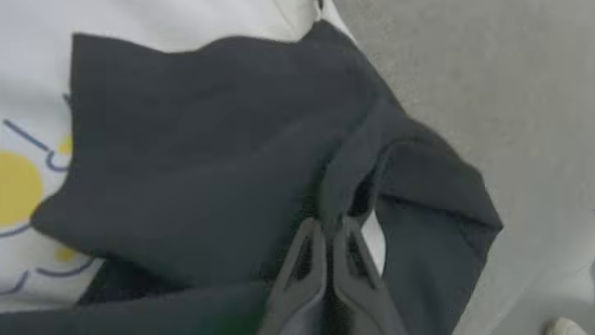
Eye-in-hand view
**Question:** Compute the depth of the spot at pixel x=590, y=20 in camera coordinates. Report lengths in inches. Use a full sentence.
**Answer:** The spot at pixel x=590, y=20 has a depth from the camera of 14.2 in.

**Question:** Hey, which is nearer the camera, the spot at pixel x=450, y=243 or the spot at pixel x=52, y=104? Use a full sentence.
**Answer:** Of the spot at pixel x=450, y=243 and the spot at pixel x=52, y=104, the one in front from the camera's view is the spot at pixel x=52, y=104.

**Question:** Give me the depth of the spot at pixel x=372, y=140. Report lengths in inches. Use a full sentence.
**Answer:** The spot at pixel x=372, y=140 appears at a camera distance of 6.5 in.

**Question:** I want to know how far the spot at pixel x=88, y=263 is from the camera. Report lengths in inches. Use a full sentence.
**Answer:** The spot at pixel x=88, y=263 appears at a camera distance of 5.6 in.

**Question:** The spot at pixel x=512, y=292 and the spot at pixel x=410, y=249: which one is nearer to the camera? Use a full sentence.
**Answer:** In this photo, of the spot at pixel x=512, y=292 and the spot at pixel x=410, y=249, the one closer to the camera is the spot at pixel x=410, y=249.

